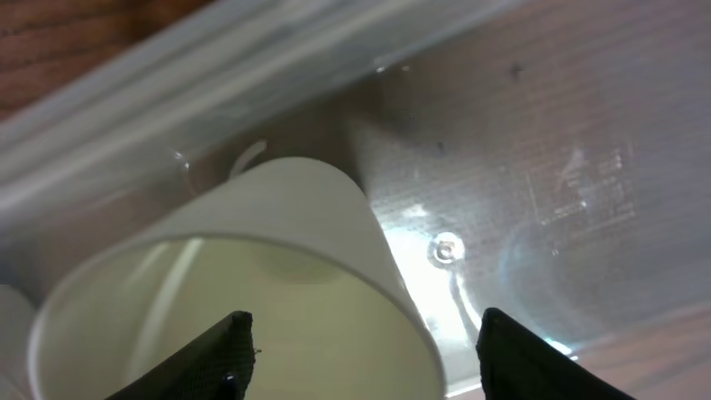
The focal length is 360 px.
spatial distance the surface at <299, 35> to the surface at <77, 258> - 133 mm
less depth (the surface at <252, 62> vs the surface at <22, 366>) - The surface at <252, 62>
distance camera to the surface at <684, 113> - 138 mm
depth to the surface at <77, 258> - 154 mm
